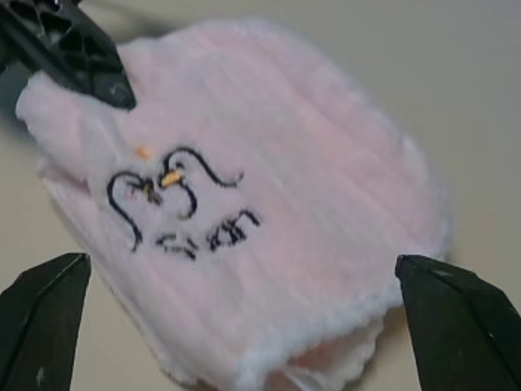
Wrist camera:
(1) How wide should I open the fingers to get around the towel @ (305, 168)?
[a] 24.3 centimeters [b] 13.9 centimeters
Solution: b
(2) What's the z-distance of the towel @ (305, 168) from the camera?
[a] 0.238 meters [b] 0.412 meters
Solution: a
